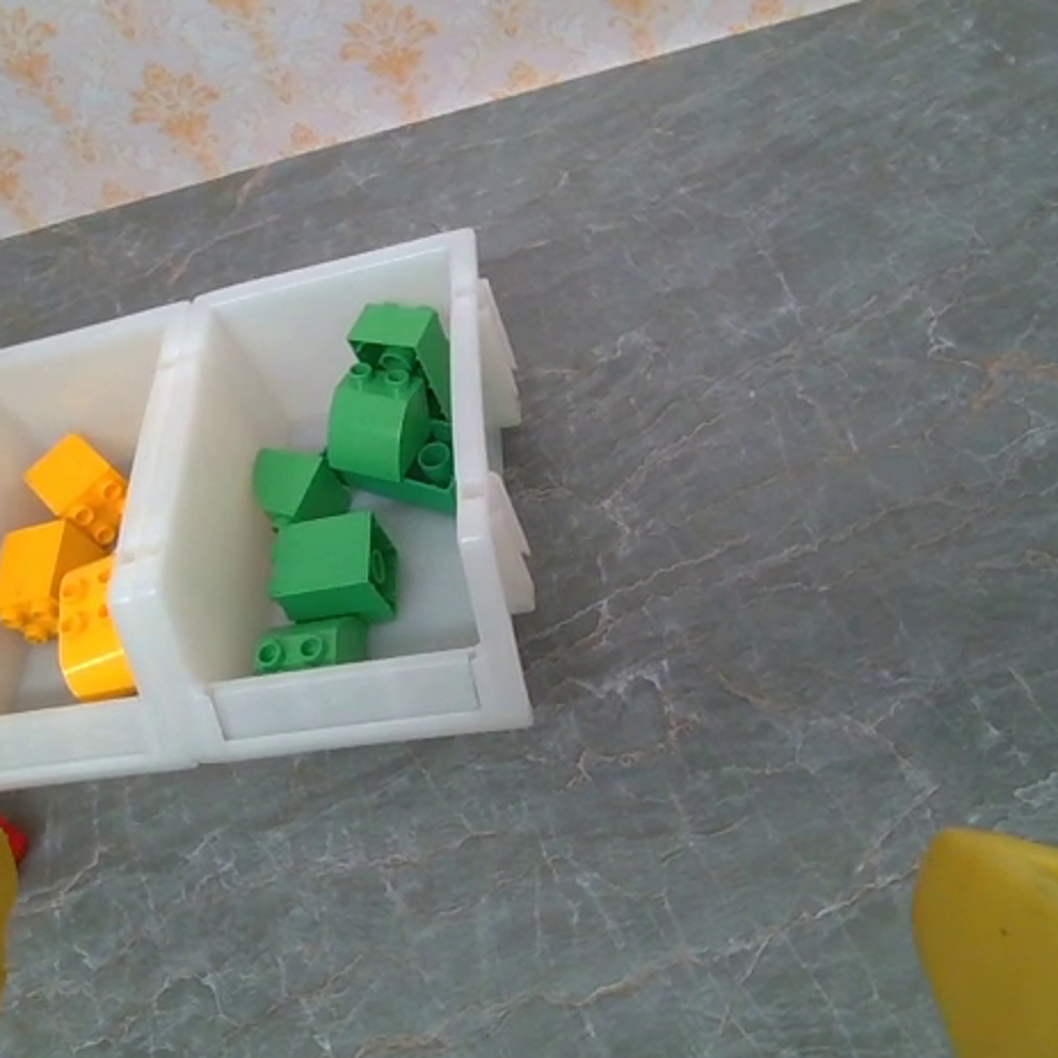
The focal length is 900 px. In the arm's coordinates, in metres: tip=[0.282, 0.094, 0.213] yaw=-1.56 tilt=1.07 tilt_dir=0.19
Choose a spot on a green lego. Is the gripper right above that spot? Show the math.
Green lego: at (334, 565)
Spot straight below the gripper: (686, 1034)
Offset right in the image ~ -0.102 m
Offset up in the image ~ 0.150 m
Image right, in the arm's axes = (cos(yaw), sin(yaw)) = (cos(-1.56), sin(-1.56)) = (0.011, -1.000)
Image up, in the arm's axes = (-sin(yaw), cos(yaw)) = (1.000, 0.011)
Move = offset right * image right + offset up * image up = -0.102 * (0.011, -1.000) + 0.150 * (1.000, 0.011) = (0.149, 0.104) m
Goal = tip + move = (0.282, 0.094) + (0.149, 0.104) = (0.431, 0.198) m
Distance to move = sqrt(0.149**2 + 0.104**2) = 0.182 m
Lined up (within 0.02 m)? 0.182 >= 0.02, so no
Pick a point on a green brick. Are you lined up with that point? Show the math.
Green brick: at (295, 485)
Spot straight below the gripper: (686, 1034)
Offset right in the image ~ -0.123 m
Offset up in the image ~ 0.192 m
Image right, in the arm's axes = (cos(yaw), sin(yaw)) = (cos(-1.56), sin(-1.56)) = (0.011, -1.000)
Image up, in the arm's axes = (-sin(yaw), cos(yaw)) = (1.000, 0.011)
Move = offset right * image right + offset up * image up = -0.123 * (0.011, -1.000) + 0.192 * (1.000, 0.011) = (0.191, 0.125) m
Goal = tip + move = (0.282, 0.094) + (0.191, 0.125) = (0.473, 0.219) m
Distance to move = sqrt(0.191**2 + 0.125**2) = 0.228 m
Lined up (within 0.02 m)? 0.228 >= 0.02, so no
